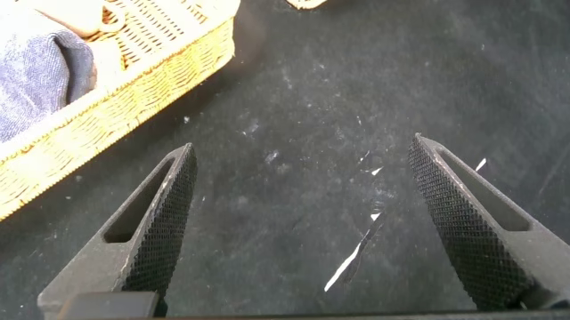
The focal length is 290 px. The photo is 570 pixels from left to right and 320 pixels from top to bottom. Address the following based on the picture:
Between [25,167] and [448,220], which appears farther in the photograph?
[25,167]

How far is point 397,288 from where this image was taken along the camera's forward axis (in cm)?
25.7

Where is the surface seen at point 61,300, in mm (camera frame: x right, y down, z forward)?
(-48, 31, 63)

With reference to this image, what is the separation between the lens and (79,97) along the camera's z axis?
21.5cm

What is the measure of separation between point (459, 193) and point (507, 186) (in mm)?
303

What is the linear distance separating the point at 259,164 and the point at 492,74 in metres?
0.33

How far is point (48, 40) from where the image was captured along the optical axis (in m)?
0.18

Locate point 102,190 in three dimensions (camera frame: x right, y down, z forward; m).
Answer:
(-0.150, 0.027, 0.242)

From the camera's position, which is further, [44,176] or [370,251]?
[370,251]

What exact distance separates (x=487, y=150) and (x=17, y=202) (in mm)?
456

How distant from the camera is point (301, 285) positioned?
0.24 metres

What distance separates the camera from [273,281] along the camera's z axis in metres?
0.24

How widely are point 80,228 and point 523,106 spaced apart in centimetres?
50.2

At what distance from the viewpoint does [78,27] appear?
24.7 cm

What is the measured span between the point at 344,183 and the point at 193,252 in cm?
15.2

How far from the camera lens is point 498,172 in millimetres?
320

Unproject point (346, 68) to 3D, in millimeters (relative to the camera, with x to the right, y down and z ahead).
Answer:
(78, -104, 331)

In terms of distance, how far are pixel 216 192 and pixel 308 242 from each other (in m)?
0.09

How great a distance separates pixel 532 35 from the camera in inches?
16.05

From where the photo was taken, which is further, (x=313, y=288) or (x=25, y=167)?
(x=313, y=288)

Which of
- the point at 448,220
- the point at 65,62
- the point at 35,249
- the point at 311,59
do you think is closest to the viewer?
the point at 448,220

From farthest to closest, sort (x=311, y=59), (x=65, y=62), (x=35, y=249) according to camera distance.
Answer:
(x=311, y=59) > (x=35, y=249) > (x=65, y=62)

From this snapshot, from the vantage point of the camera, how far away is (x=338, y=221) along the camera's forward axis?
26.9 centimetres
